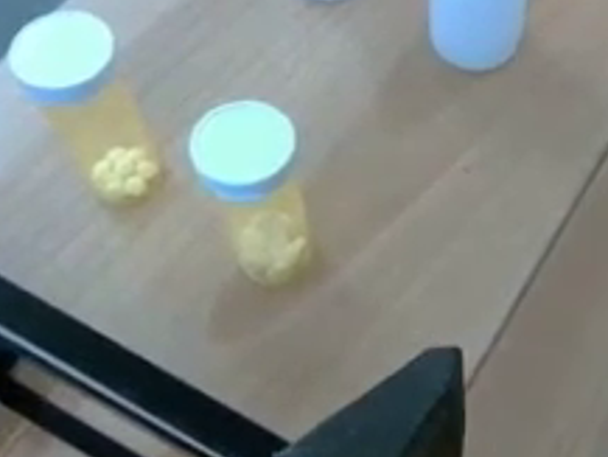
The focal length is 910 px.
| more distant of the spot at pixel (x=522, y=332) / the spot at pixel (x=91, y=385) | The spot at pixel (x=522, y=332) |
| the spot at pixel (x=404, y=194)-to-spot at pixel (x=99, y=7) depth gap | 5.5cm |
| distance camera to the spot at pixel (x=222, y=438) | 23.4cm |
| viewer distance to the spot at pixel (x=32, y=93) | 26.5cm |
| depth of the spot at pixel (x=152, y=250) | 30.1cm |
| the spot at pixel (x=99, y=7) distance from the spot at pixel (x=522, y=332) | 22.8cm |
| distance between the spot at pixel (x=91, y=385) and the spot at pixel (x=404, y=194) | 11.1cm |
